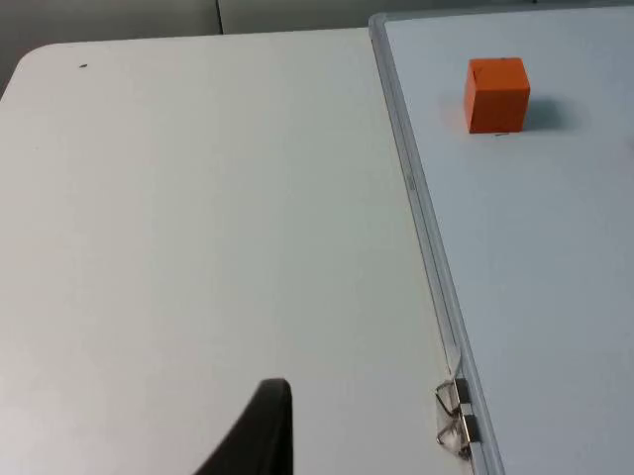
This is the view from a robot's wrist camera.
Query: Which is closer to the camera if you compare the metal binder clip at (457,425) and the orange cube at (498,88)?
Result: The metal binder clip is in front.
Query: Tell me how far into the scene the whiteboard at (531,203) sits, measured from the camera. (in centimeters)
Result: 53.7 cm from the camera.
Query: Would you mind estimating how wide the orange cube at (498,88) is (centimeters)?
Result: About 6.0 cm, judging by the image.
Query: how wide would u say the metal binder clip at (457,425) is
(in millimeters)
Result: The metal binder clip at (457,425): about 23 mm.
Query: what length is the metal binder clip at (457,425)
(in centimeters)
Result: About 5.3 cm.
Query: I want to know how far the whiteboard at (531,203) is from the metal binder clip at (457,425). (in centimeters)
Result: roughly 22.5 cm
